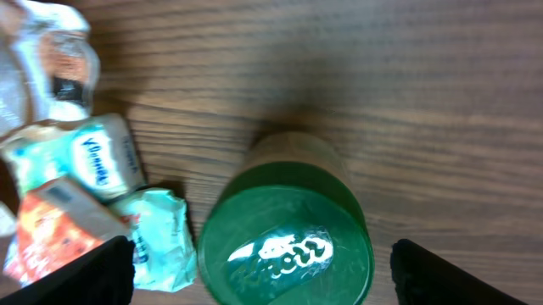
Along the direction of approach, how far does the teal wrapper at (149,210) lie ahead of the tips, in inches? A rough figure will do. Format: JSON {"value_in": 3}
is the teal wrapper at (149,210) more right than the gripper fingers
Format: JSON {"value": false}
